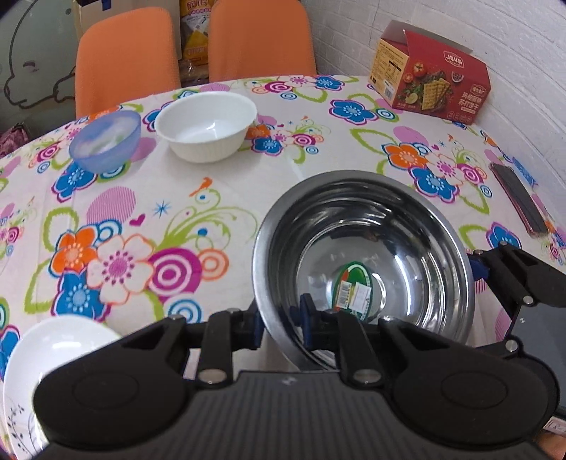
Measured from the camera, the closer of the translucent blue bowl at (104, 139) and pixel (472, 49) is the translucent blue bowl at (104, 139).
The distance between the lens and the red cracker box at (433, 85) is 373 mm.
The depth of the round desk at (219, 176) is 268 mm.
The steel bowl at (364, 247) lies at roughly 184 mm from the camera.
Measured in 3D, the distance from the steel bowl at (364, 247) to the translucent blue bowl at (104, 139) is 351 mm.
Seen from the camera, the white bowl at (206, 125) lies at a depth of 308 mm.
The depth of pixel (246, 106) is 277 mm.
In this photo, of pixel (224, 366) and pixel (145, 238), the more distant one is pixel (145, 238).
